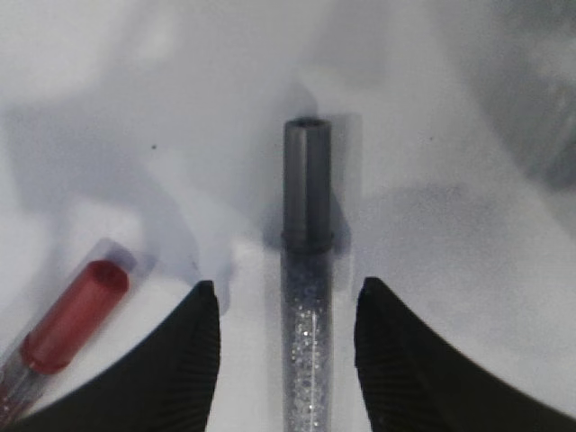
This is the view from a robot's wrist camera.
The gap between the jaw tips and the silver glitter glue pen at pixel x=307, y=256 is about 1.5 cm.
